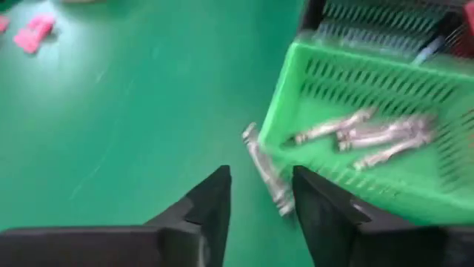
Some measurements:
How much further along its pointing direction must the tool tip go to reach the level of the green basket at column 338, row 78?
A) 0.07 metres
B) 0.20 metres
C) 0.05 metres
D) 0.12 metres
D)
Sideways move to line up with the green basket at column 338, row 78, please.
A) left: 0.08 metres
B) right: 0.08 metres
B)
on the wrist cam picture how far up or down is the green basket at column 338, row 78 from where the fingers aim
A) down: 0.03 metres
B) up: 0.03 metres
B)
